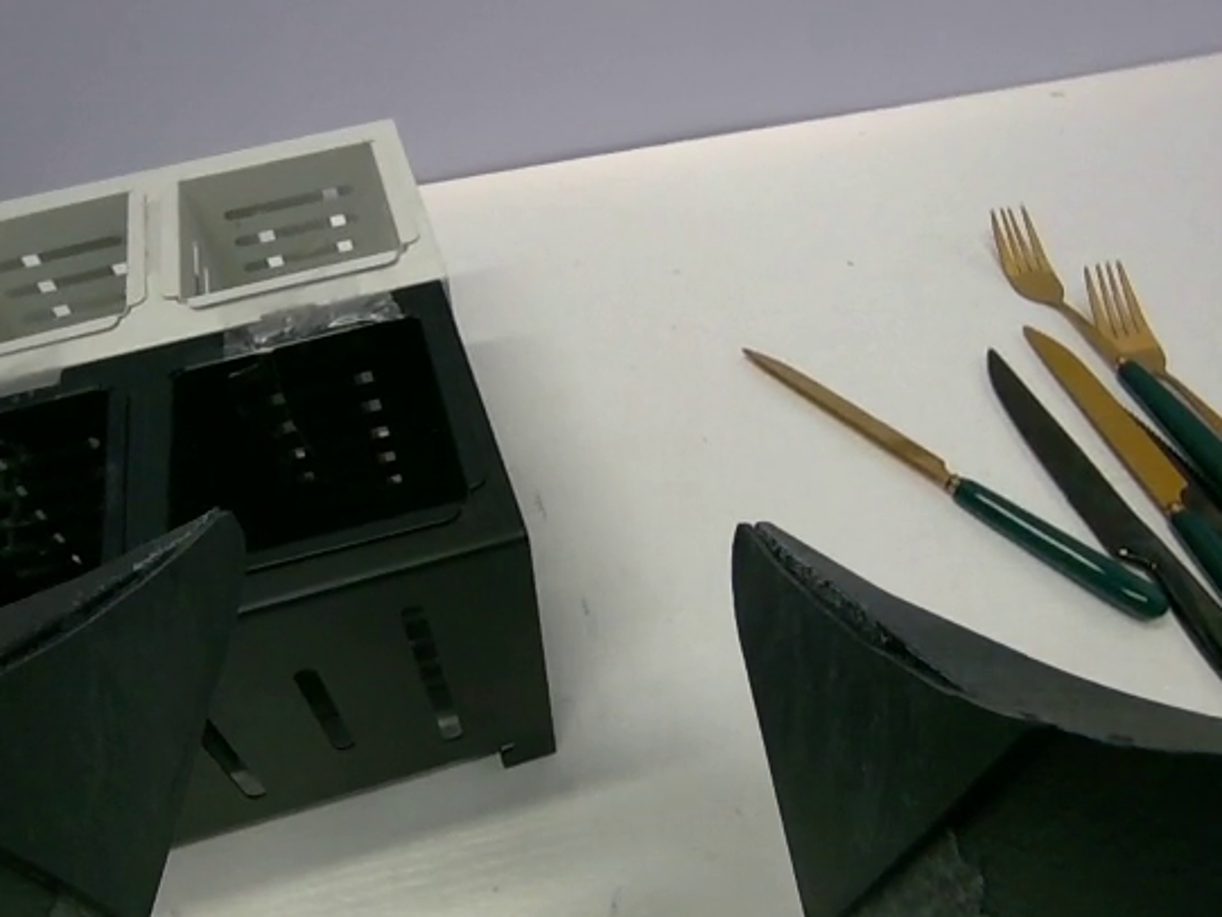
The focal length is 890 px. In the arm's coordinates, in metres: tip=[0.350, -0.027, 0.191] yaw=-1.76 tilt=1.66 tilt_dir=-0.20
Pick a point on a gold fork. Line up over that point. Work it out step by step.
Gold fork: pixel (1116, 308)
Spot straight below the gripper: (551, 888)
Error right in the image ~ 0.281 m
Error up in the image ~ 0.253 m
Image right, in the arm's axes = (cos(yaw), sin(yaw)) = (cos(-1.76), sin(-1.76)) = (-0.188, -0.982)
Image up, in the arm's axes = (-sin(yaw), cos(yaw)) = (0.982, -0.188)
Move = error right * image right + error up * image up = 0.281 * (-0.188, -0.982) + 0.253 * (0.982, -0.188) = (0.196, -0.324) m
Target = tip + move = (0.350, -0.027) + (0.196, -0.324) = (0.546, -0.351) m
Distance to move = sqrt(0.196**2 + (-0.324)**2) = 0.379 m
Lined up to begin with (within 0.02 m)? 0.379 >= 0.02, so no
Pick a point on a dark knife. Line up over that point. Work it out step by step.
Dark knife: pixel (1132, 540)
Spot straight below the gripper: (551, 888)
Error right in the image ~ 0.229 m
Error up in the image ~ 0.119 m
Image right, in the arm's axes = (cos(yaw), sin(yaw)) = (cos(-1.76), sin(-1.76)) = (-0.188, -0.982)
Image up, in the arm's axes = (-sin(yaw), cos(yaw)) = (0.982, -0.188)
Move = error right * image right + error up * image up = 0.229 * (-0.188, -0.982) + 0.119 * (0.982, -0.188) = (0.074, -0.247) m
Target = tip + move = (0.350, -0.027) + (0.074, -0.247) = (0.424, -0.274) m
Distance to move = sqrt(0.074**2 + (-0.247)**2) = 0.258 m
Lined up to begin with (within 0.02 m)? 0.258 >= 0.02, so no
